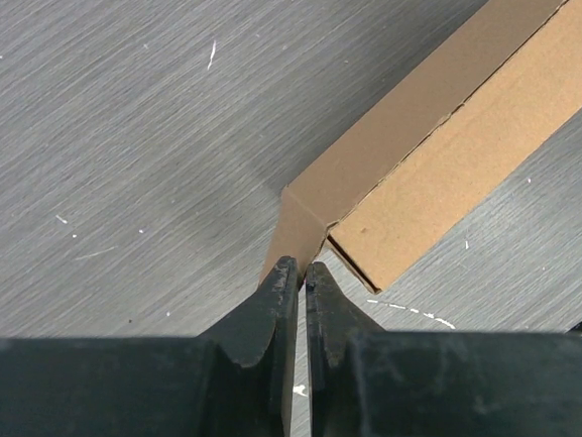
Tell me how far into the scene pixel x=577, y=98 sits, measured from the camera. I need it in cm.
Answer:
That's 18.4 centimeters.
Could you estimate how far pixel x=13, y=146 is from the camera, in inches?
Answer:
Pixel x=13, y=146 sits about 14.5 inches away.
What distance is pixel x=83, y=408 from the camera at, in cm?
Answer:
Pixel x=83, y=408 sits about 3.1 centimeters away.
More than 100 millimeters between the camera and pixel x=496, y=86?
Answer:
Yep
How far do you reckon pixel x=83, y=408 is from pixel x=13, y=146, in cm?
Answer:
Looks like 40.8 centimeters.
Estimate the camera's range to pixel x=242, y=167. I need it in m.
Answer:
Pixel x=242, y=167 sits about 0.370 meters away.
